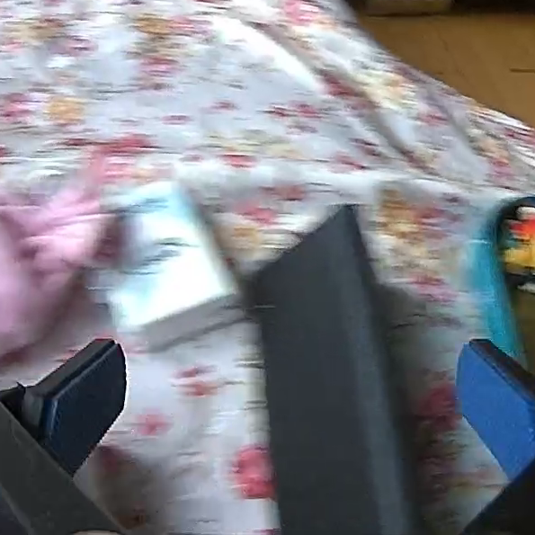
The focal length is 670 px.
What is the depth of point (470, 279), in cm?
34.1
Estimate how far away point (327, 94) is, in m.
0.422
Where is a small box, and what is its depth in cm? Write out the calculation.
Pixel: (172, 289)
Opposite edges: (104, 288), (215, 243)
Span in pixels = sqrt((215 - 104)^2 + (288 - 243)^2) = 120 px
Actual span: about 5.4 cm
Depth = focal length * actual span / span in pixels = 670 * 5.4 / 120 = 30.2 cm
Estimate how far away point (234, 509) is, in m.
0.251
